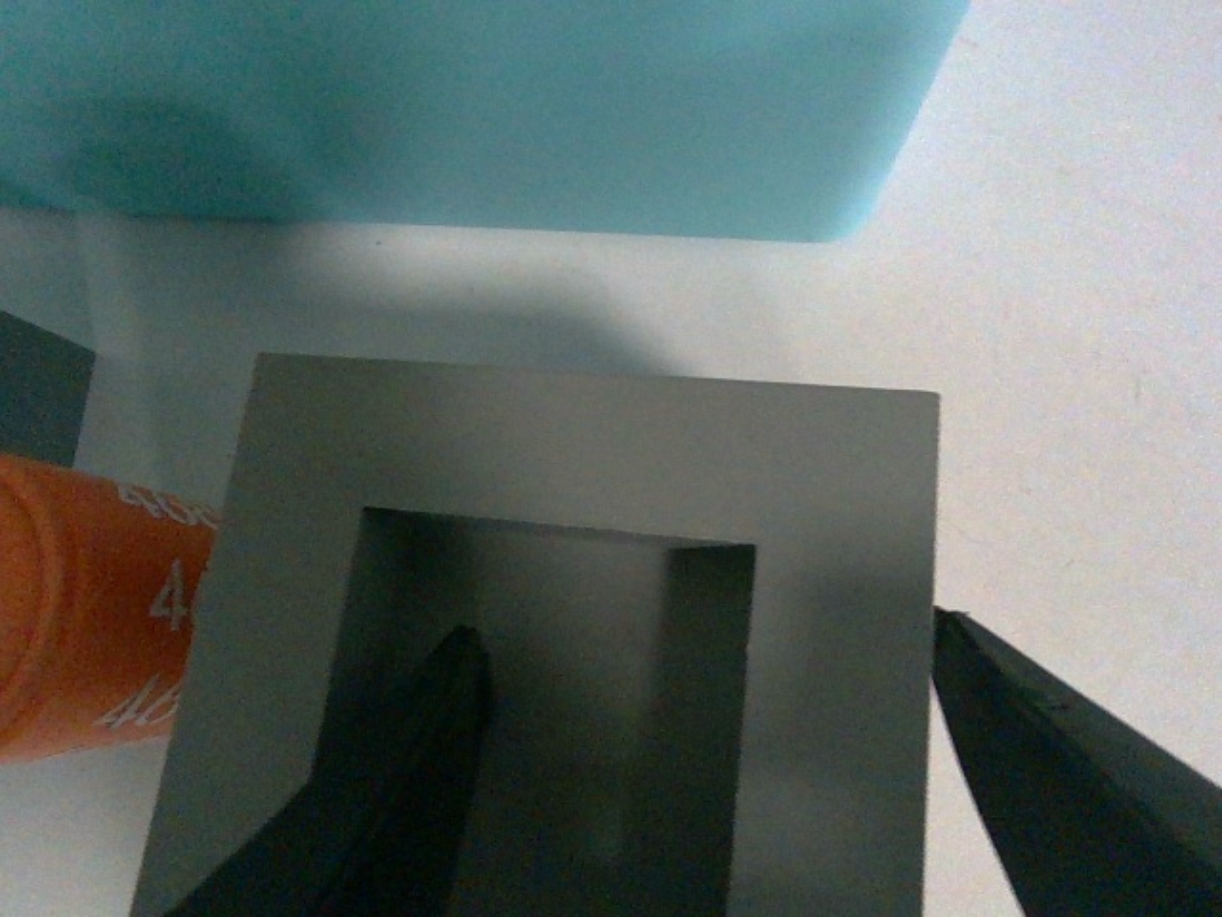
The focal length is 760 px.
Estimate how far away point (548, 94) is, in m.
0.128
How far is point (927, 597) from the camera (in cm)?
8.3
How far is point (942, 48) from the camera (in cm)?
11.3
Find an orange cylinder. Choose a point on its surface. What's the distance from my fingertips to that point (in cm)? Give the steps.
Where the fingertips would meet: pixel (671, 639), depth ≈ 10.0 cm
Orange cylinder: pixel (104, 558), depth ≈ 11.1 cm
Forward = object depth - fingertip depth = 11.1 - 10.0 = 1.1 cm
Right of the fingertips ≈ -8.3 cm
Down from the fingertips ≈ -0.9 cm
Total distance = sqrt(forward^2 + right^2 + down^2) = sqrt(1.1^2 + (-8.3)^2 + (-0.9)^2) = 8.4 cm
